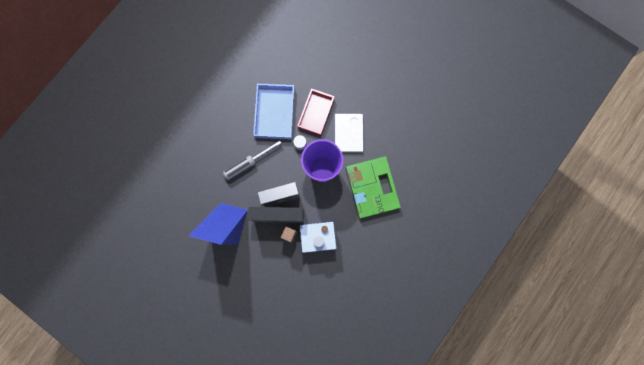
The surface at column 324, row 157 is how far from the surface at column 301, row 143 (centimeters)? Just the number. 5.7
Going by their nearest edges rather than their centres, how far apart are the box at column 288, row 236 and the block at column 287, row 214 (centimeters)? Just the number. 1.0
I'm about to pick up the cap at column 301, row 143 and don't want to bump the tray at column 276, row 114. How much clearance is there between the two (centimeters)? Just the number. 0.8
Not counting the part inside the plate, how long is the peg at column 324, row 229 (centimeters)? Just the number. 0.6
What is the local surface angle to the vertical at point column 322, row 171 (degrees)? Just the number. 90
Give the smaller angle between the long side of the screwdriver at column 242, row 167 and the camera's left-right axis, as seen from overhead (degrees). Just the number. 33
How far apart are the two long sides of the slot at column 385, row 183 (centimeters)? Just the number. 2.0
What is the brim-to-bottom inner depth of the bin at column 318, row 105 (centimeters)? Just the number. 1.4
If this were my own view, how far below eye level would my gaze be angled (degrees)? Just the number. 82
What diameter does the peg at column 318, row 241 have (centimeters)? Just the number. 2.0
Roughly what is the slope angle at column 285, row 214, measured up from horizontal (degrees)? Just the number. 0
